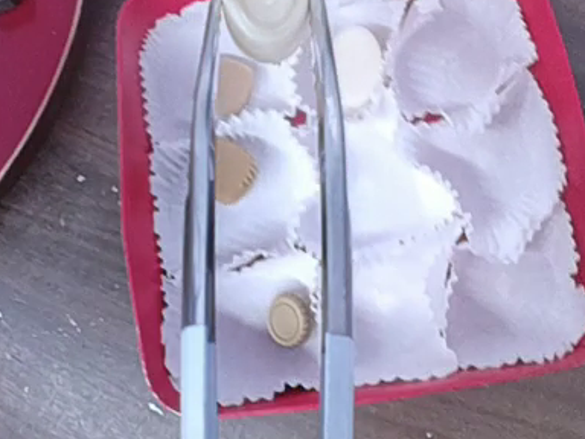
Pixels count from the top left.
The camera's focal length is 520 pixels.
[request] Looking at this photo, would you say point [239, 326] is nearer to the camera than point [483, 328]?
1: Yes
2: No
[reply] 2
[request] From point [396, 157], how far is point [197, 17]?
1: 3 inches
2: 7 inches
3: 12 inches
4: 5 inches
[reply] 4
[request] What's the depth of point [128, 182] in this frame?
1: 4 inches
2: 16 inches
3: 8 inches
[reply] 3
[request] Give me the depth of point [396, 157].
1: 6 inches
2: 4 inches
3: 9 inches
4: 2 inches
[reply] 3
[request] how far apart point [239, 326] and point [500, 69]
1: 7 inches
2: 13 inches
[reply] 1
